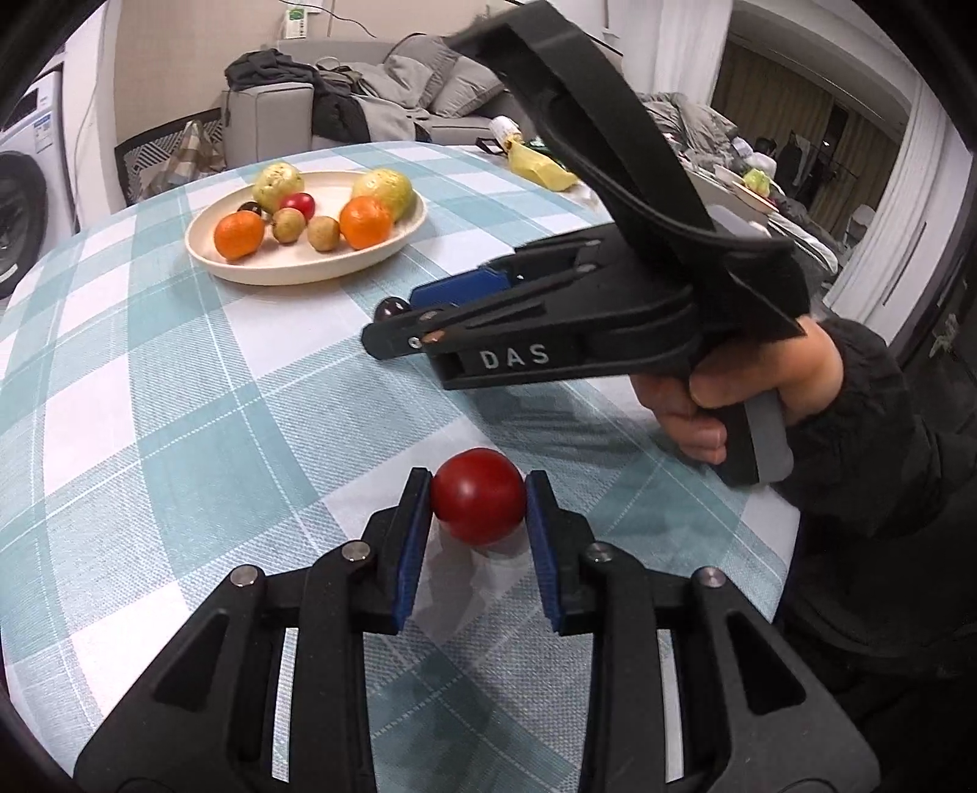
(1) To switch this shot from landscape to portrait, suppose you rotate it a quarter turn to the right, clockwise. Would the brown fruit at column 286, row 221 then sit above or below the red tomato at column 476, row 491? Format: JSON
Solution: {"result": "above"}
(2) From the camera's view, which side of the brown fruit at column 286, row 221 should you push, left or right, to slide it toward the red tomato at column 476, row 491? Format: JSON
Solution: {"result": "left"}
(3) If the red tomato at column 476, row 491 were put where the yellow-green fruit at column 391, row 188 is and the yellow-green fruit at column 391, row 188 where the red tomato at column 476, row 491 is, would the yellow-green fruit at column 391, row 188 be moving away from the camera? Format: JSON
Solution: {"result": "no"}
